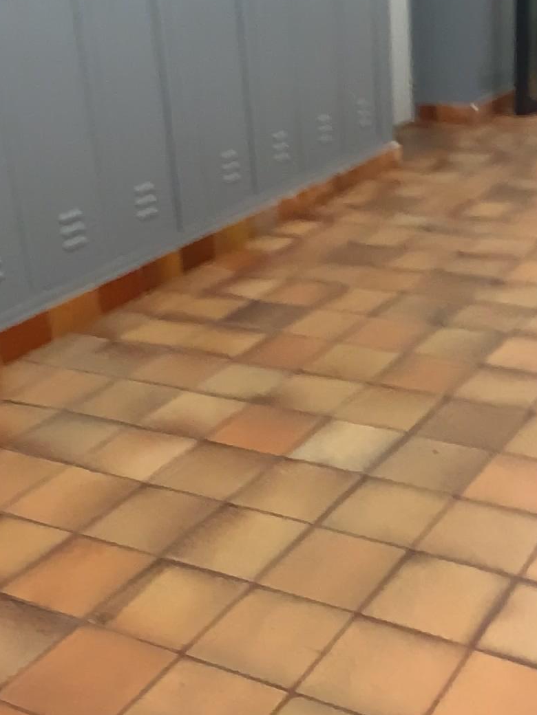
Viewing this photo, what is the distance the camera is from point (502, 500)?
103 inches

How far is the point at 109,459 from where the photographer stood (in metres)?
2.96

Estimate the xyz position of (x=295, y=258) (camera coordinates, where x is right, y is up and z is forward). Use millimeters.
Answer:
(112, 409, 4480)

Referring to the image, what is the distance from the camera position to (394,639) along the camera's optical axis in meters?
2.15

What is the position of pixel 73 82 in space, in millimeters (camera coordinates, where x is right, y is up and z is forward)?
(-675, 953, 3782)

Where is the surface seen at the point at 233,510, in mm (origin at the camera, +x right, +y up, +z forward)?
(-82, -368, 2668)

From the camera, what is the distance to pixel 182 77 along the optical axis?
4279 mm

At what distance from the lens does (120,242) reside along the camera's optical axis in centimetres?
412

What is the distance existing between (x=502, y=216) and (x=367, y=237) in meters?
0.65

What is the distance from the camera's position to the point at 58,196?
12.5 feet

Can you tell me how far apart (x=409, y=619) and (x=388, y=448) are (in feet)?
2.42

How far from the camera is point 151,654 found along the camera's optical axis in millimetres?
2166

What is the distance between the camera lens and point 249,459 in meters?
2.90

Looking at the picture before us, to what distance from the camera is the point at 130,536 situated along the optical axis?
2584 millimetres
